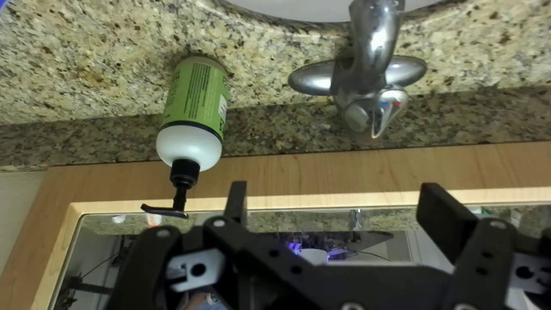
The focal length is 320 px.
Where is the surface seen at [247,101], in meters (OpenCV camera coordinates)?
(-0.038, -0.075, 0.430)

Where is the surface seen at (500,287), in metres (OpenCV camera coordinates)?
(0.055, 0.032, 0.078)

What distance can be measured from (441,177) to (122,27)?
1.266 feet

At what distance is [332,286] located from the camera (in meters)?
0.07

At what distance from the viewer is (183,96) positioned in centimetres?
32.6

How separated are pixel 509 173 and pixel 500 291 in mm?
341

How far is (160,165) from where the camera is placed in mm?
410

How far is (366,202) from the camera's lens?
356 mm

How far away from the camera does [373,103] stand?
1.044 feet

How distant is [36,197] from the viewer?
40.9cm

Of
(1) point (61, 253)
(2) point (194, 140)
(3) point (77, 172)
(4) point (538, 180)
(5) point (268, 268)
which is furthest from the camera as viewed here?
(3) point (77, 172)

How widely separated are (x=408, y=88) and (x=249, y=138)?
0.697 feet

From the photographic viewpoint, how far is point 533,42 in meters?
0.34

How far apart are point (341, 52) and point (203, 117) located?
16.9 centimetres

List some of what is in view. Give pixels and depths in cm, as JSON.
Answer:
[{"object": "green soap bottle", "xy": [196, 98], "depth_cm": 32.7}, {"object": "faucet handle", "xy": [388, 107], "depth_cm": 31.7}]

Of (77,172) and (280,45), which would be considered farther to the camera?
(77,172)

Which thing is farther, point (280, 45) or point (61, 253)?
point (61, 253)

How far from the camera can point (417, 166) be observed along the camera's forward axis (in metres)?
0.37
